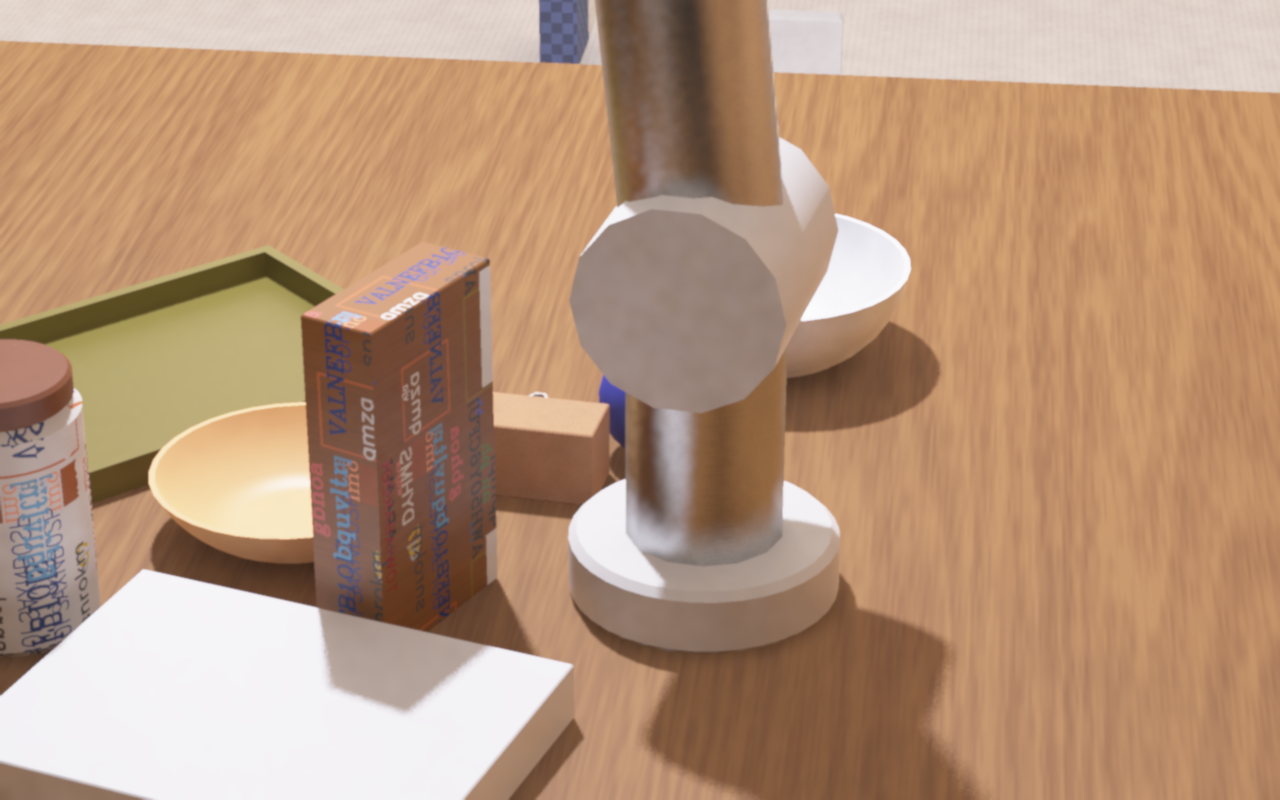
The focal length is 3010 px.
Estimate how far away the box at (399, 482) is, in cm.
144.3
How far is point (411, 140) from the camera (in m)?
2.036
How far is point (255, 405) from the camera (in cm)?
167.5
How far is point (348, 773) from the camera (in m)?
1.303
